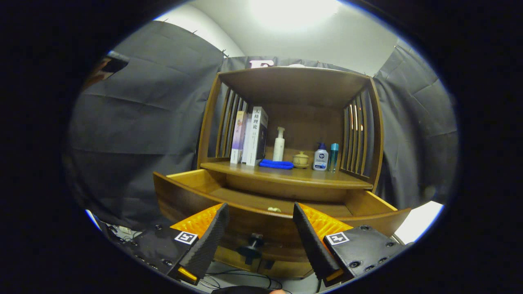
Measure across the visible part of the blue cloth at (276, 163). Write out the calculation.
Actual span ≈ 13.3 cm
Opposite edges: (260, 162), (293, 166)
Span in the image = √((293 - 260)² + (166 - 162)²) = 33 px
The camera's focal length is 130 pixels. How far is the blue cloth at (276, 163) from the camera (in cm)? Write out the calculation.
Distance = focal length × actual span / span in the image = 130 × 13.3 / 33 = 52.4 cm
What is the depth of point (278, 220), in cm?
16.7
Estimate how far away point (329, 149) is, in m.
0.62
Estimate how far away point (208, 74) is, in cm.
102.7
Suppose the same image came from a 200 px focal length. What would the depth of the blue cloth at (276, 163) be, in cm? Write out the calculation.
Distance = focal length × actual span / span in the image = 200 × 13.3 / 33 = 80.6 cm
